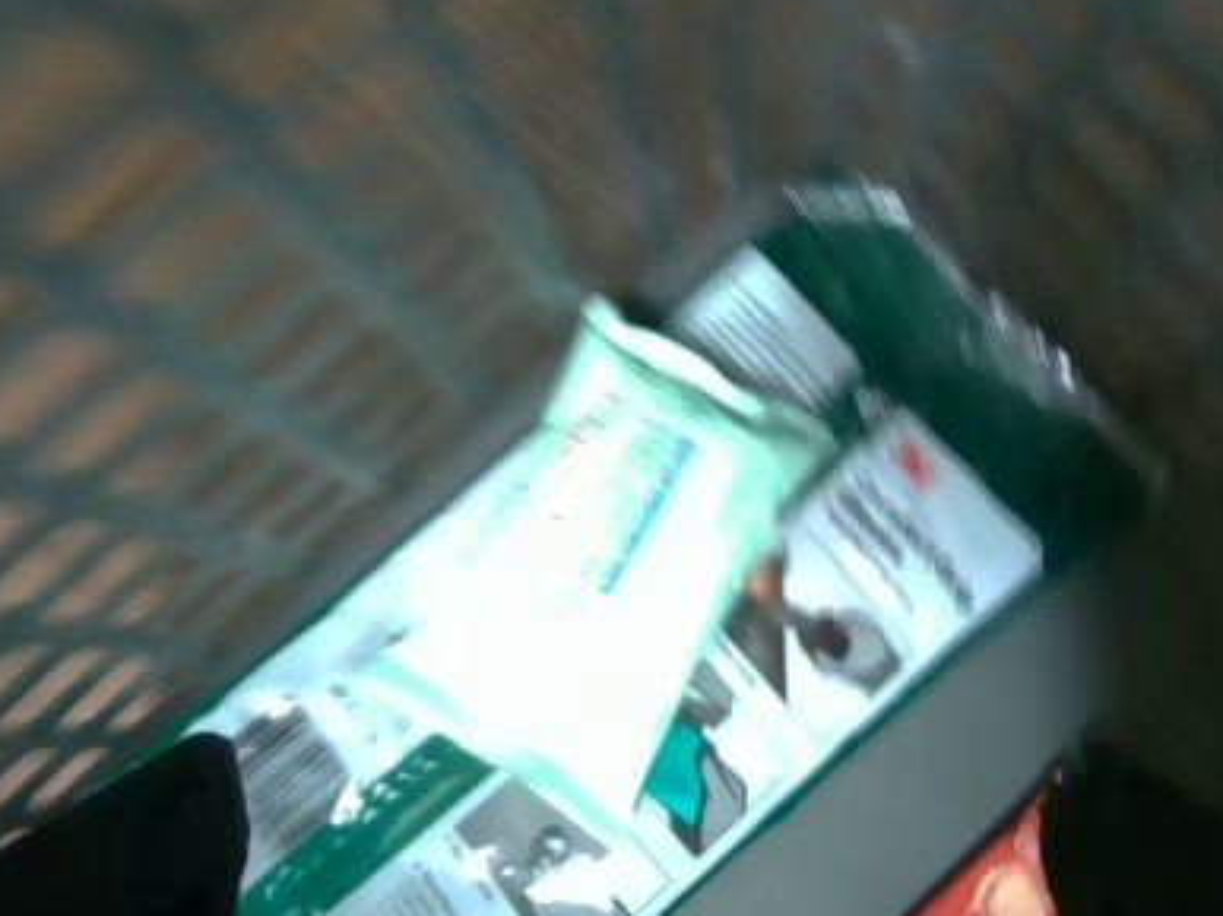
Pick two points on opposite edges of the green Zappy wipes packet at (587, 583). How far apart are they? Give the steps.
Real size ~ 13.1 cm
Edge pixels: (489, 758), (712, 364)
Size in pixels = sqrt((712 - 489)**2 + (758 - 364)**2) = 453 px
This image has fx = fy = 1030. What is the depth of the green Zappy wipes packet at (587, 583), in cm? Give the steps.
Depth = focal length * real size / size in pixels = 1030 * 13.1 / 453 = 29.8 cm
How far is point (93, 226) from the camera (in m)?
0.158
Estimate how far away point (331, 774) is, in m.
0.299
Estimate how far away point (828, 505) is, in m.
0.305
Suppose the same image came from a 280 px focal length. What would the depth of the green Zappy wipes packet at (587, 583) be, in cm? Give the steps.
Depth = focal length * real size / size in pixels = 280 * 13.1 / 453 = 8.1 cm
